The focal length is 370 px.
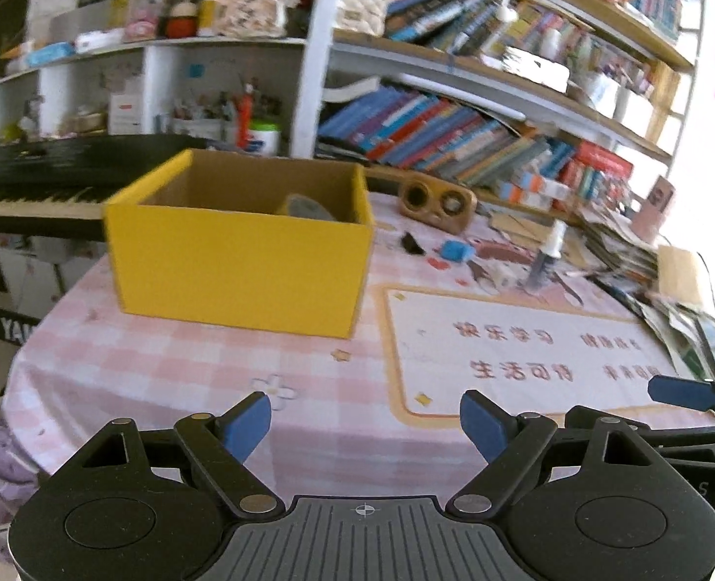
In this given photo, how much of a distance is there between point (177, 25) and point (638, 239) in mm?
1156

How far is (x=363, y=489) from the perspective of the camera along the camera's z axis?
26.9cm

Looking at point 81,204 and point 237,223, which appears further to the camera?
point 81,204

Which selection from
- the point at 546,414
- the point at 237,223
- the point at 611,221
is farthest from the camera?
the point at 611,221

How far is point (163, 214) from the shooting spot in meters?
0.267

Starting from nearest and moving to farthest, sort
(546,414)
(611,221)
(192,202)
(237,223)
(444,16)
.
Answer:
(237,223) < (546,414) < (192,202) < (444,16) < (611,221)

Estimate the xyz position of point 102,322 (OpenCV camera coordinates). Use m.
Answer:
(-0.256, 0.029, 0.301)

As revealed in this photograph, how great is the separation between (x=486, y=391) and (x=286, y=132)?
0.815 m

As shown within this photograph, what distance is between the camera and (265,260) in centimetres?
29.7

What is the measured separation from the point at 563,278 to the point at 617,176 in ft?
1.626

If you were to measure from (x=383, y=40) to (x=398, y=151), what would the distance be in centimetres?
26.9

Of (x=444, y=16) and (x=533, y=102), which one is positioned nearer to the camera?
(x=444, y=16)

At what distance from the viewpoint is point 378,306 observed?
40.9 cm

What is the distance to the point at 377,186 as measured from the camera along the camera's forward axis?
2.624 ft

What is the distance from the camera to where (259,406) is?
12.0cm

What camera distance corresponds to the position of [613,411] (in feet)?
1.040

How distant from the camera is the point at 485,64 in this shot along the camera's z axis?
0.632 meters

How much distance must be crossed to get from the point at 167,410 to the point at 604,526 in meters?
0.286

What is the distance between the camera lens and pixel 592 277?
609mm

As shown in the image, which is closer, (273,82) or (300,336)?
(300,336)

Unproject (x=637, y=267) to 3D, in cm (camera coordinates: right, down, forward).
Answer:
(62.0, -5.9, 63.8)

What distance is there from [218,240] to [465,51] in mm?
719

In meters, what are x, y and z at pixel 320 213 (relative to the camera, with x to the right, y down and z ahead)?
(-0.047, -0.098, 0.455)
